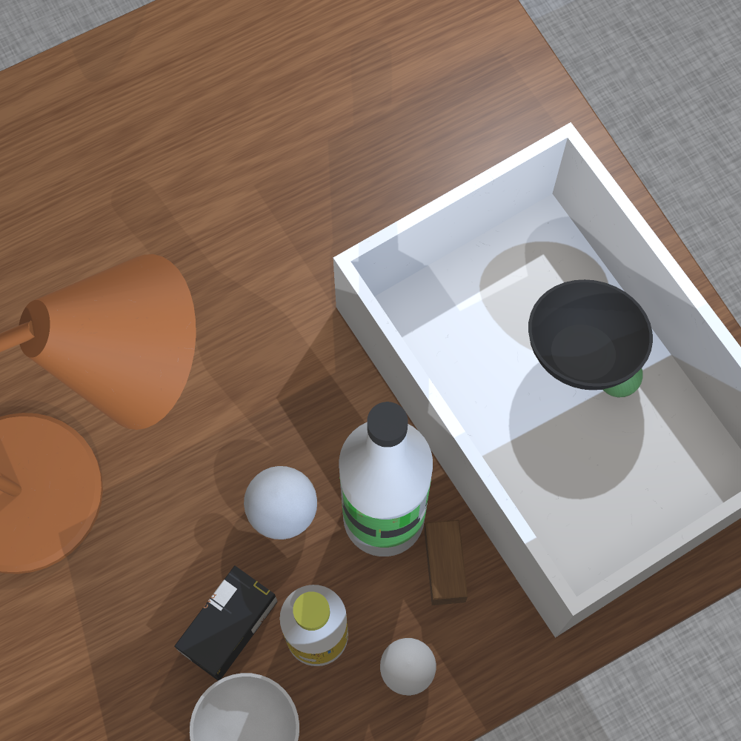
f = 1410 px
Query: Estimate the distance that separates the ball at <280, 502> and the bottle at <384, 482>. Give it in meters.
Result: ~0.18 m
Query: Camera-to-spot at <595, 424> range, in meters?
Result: ~1.34 m
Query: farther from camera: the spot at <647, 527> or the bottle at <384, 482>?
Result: the spot at <647, 527>
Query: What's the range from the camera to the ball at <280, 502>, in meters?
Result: ~1.25 m
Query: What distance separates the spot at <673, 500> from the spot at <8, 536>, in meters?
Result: ~0.62 m
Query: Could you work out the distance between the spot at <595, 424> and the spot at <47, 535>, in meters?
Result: ~0.52 m
